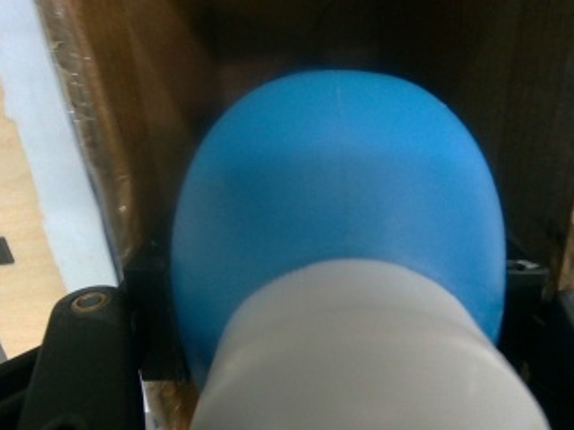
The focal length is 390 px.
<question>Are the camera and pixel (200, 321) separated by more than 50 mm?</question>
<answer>yes</answer>
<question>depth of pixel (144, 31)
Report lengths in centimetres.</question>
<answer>10.1</answer>
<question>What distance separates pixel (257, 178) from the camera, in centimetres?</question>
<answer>7.0</answer>
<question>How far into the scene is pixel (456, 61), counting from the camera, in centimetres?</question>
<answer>12.8</answer>
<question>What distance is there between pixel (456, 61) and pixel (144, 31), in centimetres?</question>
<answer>9.7</answer>
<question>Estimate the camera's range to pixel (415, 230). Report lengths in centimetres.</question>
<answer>6.8</answer>
